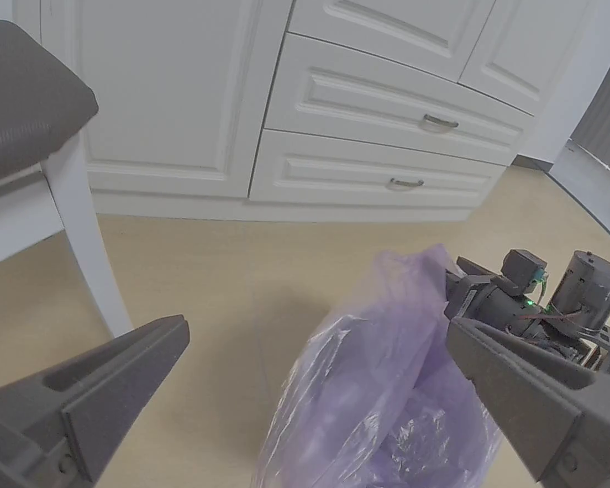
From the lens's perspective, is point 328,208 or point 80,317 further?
point 328,208

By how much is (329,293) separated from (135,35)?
60.3 cm

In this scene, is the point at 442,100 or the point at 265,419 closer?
the point at 265,419

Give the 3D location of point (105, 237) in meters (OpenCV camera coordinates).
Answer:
(-0.430, 0.002, 0.553)

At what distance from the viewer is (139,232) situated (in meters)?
0.59

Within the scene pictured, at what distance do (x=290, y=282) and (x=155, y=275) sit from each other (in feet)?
0.90

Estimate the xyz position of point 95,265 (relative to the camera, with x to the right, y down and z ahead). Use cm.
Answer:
(-17.2, 2.5, 20.9)

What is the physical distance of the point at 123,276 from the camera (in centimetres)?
51.4

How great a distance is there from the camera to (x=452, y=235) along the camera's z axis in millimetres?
899

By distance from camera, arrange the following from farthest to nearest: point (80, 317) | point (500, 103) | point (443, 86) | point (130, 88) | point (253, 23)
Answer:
point (500, 103) > point (443, 86) > point (80, 317) > point (130, 88) > point (253, 23)

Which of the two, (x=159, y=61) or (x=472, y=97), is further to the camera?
(x=472, y=97)

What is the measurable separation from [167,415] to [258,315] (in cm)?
23.7

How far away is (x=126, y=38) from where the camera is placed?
0.32 meters

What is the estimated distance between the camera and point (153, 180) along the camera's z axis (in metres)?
0.54

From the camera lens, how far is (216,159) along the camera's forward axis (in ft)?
1.76

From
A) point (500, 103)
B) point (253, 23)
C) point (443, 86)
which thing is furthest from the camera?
point (500, 103)

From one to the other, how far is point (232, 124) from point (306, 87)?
0.498 feet

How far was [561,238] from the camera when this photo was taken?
3.733 feet

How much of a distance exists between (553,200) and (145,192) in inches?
85.26

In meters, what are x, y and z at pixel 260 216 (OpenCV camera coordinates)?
(-0.109, -0.066, 0.697)

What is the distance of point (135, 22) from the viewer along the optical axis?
0.30 m

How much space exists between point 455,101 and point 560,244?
1.10 m

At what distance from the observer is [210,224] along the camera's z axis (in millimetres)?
665
